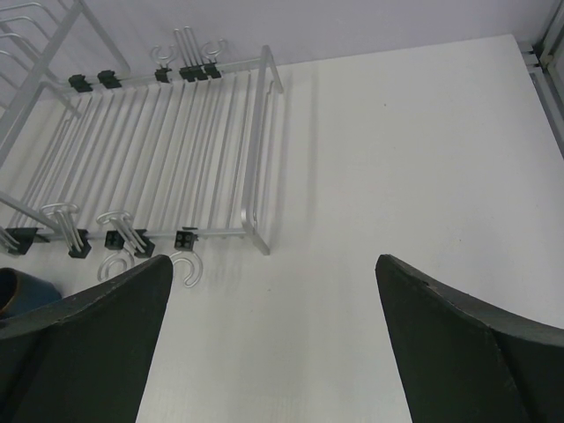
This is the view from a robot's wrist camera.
Operator: How much do the fingers need to go left or right to get in line with the dark blue cup, in centimetres? Roughly is fine. Digits only. Use signs: + is right.
Robot: -31
Operator: would 20cm of forward travel leave the gripper short of the dark blue cup
Robot: nope
